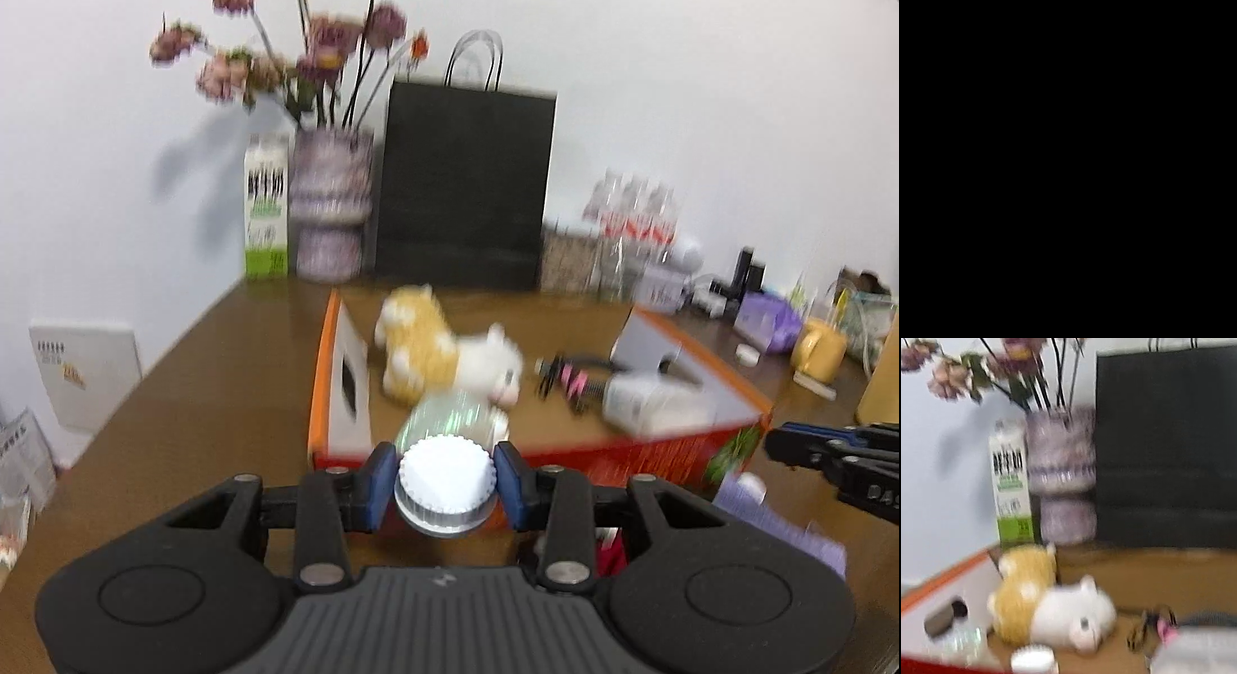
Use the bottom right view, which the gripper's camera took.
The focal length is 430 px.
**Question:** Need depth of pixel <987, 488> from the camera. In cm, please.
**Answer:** 97.4

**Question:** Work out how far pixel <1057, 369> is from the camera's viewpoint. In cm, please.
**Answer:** 68.9

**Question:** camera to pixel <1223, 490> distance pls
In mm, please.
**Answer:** 618

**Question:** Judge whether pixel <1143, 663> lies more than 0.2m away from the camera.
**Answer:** yep

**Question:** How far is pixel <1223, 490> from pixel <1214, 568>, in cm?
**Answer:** 24.9

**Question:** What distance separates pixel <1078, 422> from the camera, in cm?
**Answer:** 72.7

